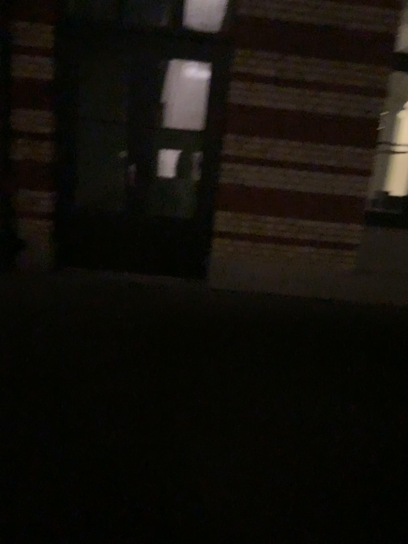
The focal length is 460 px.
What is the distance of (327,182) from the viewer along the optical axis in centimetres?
466

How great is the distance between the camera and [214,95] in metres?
4.62

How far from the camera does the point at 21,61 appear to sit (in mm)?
4281

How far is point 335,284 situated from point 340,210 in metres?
0.80

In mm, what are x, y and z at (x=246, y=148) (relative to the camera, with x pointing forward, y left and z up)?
(4570, -434, 1177)

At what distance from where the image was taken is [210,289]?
4840 mm

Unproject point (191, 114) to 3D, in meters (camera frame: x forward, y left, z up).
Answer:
(4.71, 0.12, 1.56)

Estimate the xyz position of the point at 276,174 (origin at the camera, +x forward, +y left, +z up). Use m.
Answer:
(4.63, -0.74, 0.93)

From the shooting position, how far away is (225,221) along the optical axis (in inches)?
187

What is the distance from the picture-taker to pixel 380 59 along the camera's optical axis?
4383 millimetres

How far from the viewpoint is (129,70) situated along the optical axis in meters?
4.56

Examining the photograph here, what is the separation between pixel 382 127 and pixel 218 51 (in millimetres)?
1795

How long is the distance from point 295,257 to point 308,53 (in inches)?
78.8

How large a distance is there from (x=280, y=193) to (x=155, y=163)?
1.35m

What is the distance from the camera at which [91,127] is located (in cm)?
468

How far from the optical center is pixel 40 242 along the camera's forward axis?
4.74 meters
